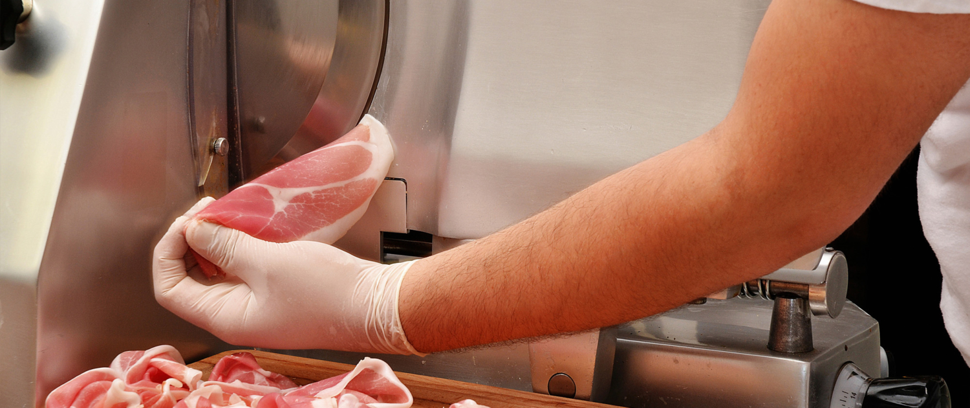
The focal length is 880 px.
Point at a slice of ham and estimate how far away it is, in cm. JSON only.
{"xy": [308, 192], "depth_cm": 63.2}
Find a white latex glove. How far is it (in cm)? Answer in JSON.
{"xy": [279, 291], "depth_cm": 58.1}
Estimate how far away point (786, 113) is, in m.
0.404
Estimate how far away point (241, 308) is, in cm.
59.7
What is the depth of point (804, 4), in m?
0.390
